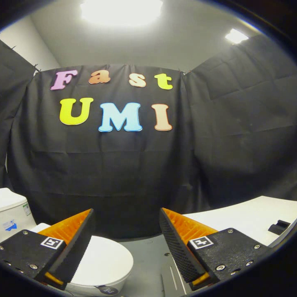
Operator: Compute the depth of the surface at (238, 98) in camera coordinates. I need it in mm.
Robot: 840
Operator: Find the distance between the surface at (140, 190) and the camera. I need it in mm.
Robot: 1055
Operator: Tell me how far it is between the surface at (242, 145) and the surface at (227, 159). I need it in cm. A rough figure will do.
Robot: 18
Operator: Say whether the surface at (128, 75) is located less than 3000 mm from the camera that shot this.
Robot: yep
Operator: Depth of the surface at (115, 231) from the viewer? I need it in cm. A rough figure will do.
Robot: 94
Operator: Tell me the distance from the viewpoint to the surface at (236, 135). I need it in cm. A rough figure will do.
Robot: 87
